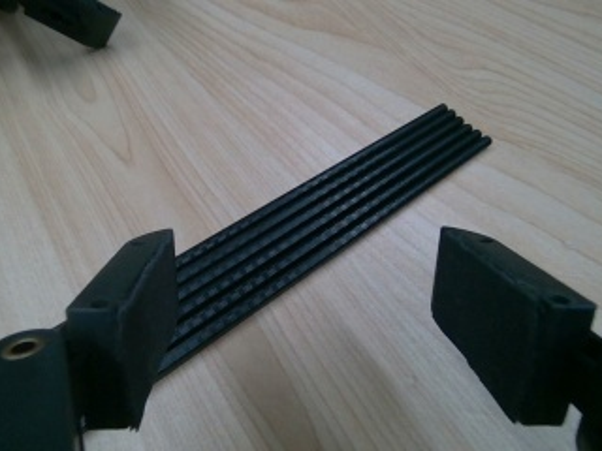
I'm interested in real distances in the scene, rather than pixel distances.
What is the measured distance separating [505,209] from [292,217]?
7.8 cm

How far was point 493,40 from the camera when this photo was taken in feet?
0.677

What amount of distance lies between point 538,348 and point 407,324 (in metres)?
0.068

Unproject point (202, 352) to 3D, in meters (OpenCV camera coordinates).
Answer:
(-0.032, 0.041, 0.130)

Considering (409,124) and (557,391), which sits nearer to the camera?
(557,391)

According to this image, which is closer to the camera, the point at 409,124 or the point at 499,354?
the point at 499,354

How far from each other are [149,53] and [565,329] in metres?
0.215

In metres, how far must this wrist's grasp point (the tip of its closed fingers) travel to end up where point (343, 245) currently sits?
0.038

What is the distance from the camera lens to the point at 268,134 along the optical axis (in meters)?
0.177

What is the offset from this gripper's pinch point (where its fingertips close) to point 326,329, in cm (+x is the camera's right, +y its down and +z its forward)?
(0.8, 2.7, 2.1)

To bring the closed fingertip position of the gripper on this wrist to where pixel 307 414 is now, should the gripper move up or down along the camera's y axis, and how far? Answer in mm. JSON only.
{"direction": "down", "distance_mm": 49}

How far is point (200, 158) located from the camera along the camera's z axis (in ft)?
0.561

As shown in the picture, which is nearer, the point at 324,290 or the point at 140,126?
the point at 324,290

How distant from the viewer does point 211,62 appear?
0.203 metres

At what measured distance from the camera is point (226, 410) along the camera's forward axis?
121 millimetres

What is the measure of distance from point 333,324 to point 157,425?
62 mm

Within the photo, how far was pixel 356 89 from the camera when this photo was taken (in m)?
0.191

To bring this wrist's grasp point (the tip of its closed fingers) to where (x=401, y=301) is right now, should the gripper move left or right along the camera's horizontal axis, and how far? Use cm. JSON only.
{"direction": "right", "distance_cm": 3.3}

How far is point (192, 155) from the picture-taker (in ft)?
0.565

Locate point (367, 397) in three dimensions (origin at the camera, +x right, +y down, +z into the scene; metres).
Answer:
(0.020, 0.051, 0.123)

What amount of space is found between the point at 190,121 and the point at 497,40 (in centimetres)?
15.4

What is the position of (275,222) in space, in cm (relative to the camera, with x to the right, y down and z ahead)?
(-1.0, -0.1, 15.0)

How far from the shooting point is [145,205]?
159 mm

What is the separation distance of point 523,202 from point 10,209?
202 millimetres

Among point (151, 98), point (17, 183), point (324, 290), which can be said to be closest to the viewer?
point (324, 290)

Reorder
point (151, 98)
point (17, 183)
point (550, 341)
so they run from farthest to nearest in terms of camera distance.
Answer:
point (151, 98)
point (17, 183)
point (550, 341)

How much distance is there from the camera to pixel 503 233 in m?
0.151
